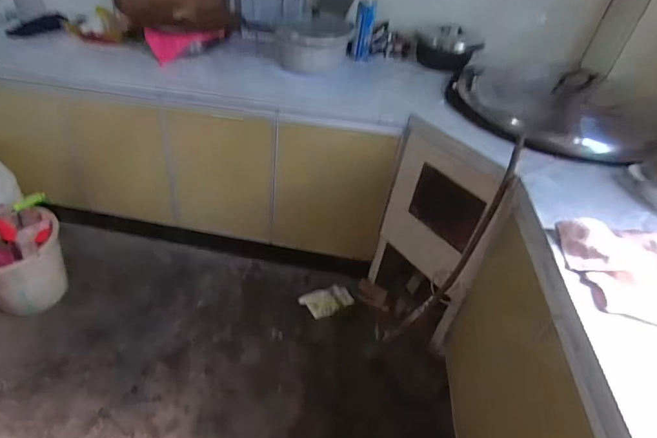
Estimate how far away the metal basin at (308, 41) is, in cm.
135.9
